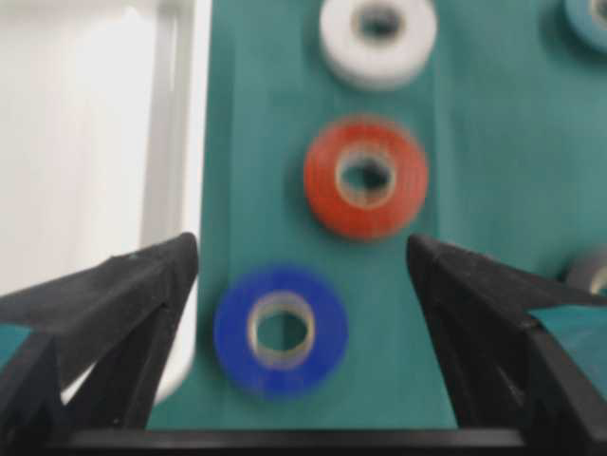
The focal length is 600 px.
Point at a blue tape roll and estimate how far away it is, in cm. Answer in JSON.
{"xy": [258, 375], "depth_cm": 32.6}
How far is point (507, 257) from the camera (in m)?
0.369
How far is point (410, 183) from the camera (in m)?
0.362
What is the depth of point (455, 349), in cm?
13.4
